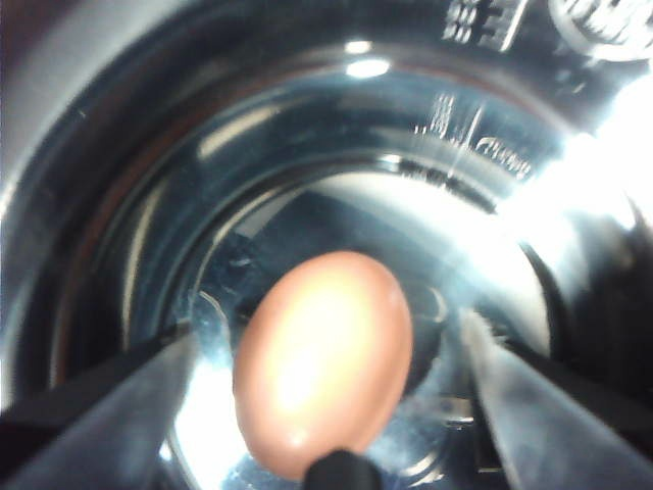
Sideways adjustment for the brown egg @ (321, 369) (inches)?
left by 0.1 inches
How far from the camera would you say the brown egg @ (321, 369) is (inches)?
4.0 inches
